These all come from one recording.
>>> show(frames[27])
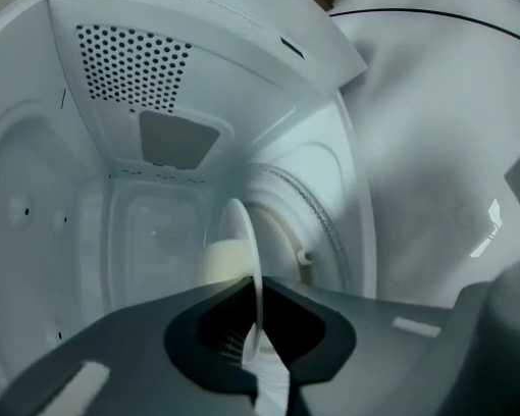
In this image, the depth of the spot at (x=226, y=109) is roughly 0.11 metres.
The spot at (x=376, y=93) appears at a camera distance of 0.10 metres.
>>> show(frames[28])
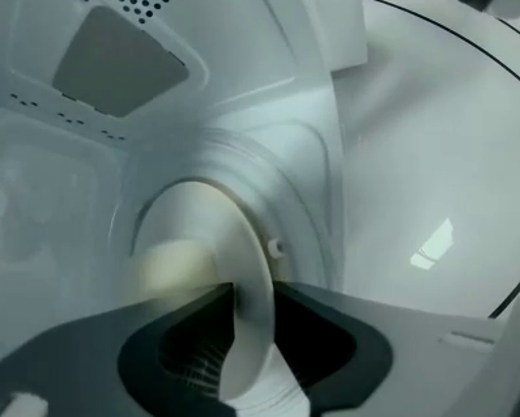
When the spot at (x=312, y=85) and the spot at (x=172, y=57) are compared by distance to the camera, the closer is the spot at (x=172, y=57).
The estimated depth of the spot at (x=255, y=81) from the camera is 0.12 metres.
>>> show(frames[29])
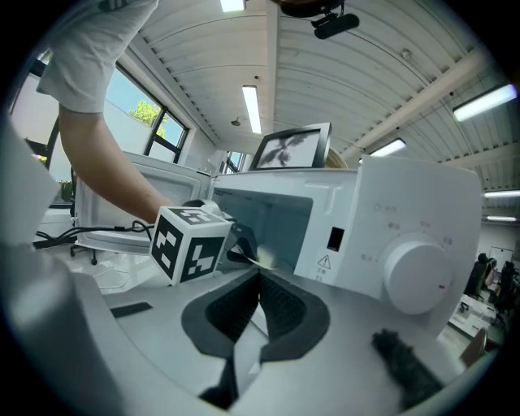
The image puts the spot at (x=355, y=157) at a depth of 2.37 metres.
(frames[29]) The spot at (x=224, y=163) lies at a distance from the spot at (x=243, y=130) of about 1.39 metres.
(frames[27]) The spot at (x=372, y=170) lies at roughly 0.11 metres from the camera.
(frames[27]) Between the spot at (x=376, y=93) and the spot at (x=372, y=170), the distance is 0.07 metres.
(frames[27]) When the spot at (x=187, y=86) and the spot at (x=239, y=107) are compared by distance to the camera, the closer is the spot at (x=187, y=86).
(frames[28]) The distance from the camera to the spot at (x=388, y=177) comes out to 0.13 metres.
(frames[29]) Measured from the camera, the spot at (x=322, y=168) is 0.15 metres away.
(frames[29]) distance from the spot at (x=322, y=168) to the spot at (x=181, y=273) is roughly 0.21 metres
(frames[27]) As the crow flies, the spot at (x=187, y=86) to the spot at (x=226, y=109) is 0.03 metres.
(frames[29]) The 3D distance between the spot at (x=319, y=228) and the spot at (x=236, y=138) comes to 3.99 metres.
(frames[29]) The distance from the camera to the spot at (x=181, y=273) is 0.10 metres.
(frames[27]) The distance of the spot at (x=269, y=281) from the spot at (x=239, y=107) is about 0.13 metres.
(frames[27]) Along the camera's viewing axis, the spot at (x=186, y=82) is 0.08 metres out.
